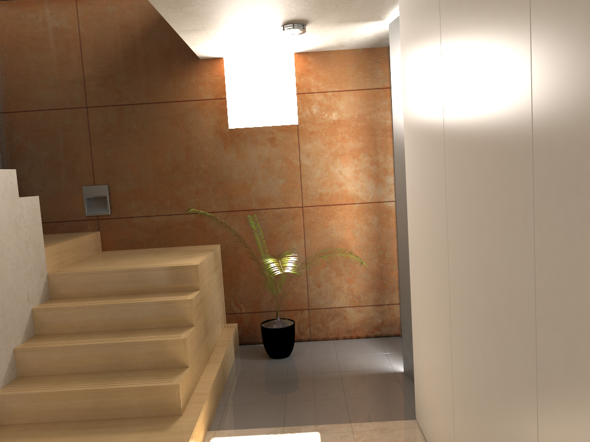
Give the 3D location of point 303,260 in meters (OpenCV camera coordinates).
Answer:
(0.07, 0.35, 4.59)

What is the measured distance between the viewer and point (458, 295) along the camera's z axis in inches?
80.3

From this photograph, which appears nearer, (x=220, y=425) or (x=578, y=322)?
(x=578, y=322)

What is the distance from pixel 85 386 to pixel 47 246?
3.95 ft

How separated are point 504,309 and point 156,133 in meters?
3.60

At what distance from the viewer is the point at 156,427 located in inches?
110

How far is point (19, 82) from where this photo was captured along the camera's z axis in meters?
4.46

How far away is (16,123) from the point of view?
4495mm

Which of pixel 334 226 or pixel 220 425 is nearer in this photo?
pixel 220 425

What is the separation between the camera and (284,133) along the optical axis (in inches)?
177

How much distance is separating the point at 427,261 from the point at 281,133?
232 centimetres

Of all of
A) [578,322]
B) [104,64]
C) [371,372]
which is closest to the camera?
[578,322]

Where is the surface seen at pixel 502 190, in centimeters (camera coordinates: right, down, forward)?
(61, -9, 153)

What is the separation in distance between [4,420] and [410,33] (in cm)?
303

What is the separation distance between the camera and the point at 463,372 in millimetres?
2039

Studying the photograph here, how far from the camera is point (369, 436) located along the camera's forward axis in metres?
2.89

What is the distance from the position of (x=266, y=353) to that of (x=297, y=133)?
1.90 meters

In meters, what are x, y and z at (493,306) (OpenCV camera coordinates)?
(0.64, 0.27, 1.67)

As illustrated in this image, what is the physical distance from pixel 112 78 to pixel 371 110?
88.0 inches

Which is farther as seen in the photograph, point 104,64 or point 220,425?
point 104,64

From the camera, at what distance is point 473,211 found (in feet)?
5.92

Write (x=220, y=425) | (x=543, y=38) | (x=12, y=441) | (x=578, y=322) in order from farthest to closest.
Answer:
(x=220, y=425), (x=12, y=441), (x=543, y=38), (x=578, y=322)

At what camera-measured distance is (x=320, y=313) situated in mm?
4633
